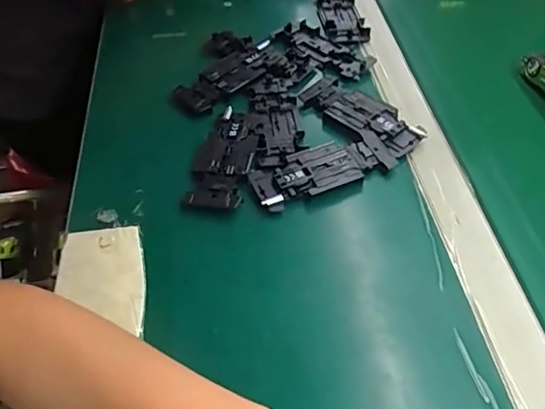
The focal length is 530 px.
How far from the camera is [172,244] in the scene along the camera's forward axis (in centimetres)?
41.6

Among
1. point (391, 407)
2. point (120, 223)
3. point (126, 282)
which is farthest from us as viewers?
point (120, 223)

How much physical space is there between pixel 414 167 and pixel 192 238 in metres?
0.205

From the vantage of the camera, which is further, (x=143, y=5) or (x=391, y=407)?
(x=143, y=5)

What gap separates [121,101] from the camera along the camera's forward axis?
25.70 inches

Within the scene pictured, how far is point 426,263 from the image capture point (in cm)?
40.3

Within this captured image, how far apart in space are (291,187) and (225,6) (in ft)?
1.076

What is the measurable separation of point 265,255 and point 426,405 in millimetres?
151

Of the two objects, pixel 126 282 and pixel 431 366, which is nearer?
pixel 431 366

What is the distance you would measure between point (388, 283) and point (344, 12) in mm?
377

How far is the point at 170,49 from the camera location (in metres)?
0.624

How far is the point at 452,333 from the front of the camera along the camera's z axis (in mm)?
367

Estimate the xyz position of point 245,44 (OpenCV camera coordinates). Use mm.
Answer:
(-30, -173, 583)

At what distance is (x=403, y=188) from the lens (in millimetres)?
453

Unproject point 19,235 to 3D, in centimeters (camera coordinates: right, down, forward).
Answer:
(-34.9, 4.2, 72.1)

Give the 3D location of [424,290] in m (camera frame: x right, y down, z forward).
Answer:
(0.110, 0.062, 0.389)

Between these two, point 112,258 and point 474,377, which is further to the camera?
point 112,258

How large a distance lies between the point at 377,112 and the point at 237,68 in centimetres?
15.1

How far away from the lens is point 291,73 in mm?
559

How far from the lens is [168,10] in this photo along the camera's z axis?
66.7 cm

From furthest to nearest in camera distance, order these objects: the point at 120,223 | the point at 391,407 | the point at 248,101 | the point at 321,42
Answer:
1. the point at 321,42
2. the point at 248,101
3. the point at 120,223
4. the point at 391,407

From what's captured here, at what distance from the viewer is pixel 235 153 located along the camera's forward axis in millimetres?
466
